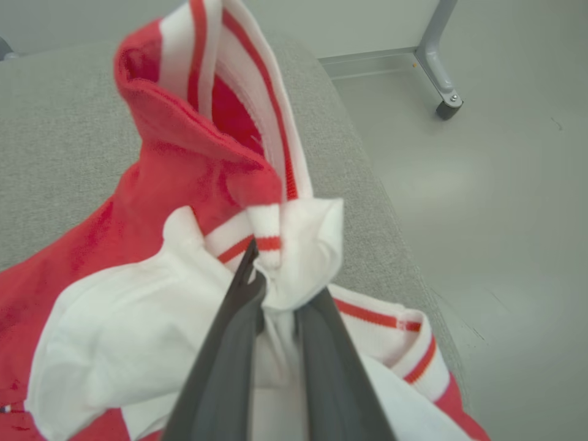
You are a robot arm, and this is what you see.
Find the depth of the pale floor at (516, 214). Give it in inches. Format: JSON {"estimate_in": 25.1}
How far is the surface at (561, 283) to the pale floor at (516, 214), in inches? Format: JSON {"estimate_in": 5.7}
Using depth, how far is the surface at (484, 182) from the surface at (3, 217), in inches? Format: JSON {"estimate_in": 30.7}
Does the surface at (561, 283) appear closer to the camera than the surface at (320, 180) in this picture? Format: JSON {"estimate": false}
How far is the surface at (95, 114) away from the surface at (320, 180), in inches? Format: JSON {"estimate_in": 7.9}
how far is the surface at (13, 113) from the surface at (66, 160) in real life
Give it in inches. Format: JSON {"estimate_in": 3.0}
